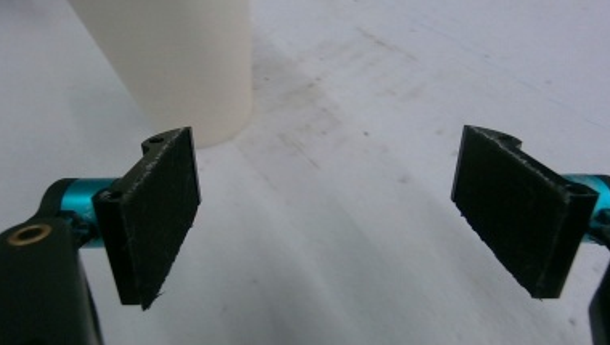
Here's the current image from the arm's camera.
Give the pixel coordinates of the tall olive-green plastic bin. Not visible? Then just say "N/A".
N/A
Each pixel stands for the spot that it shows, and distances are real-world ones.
need distance point (122, 36) to point (323, 121)
10.1 centimeters
Please identify which of point (504, 252) and point (215, 265) is nearest the camera.
point (504, 252)
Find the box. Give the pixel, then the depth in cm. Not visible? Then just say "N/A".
N/A
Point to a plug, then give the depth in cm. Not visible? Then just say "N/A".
N/A
Where in the image do you see the cup, and how far from the camera (in cm)? Not visible? Then just say "N/A".
(183, 47), 12.1 centimeters
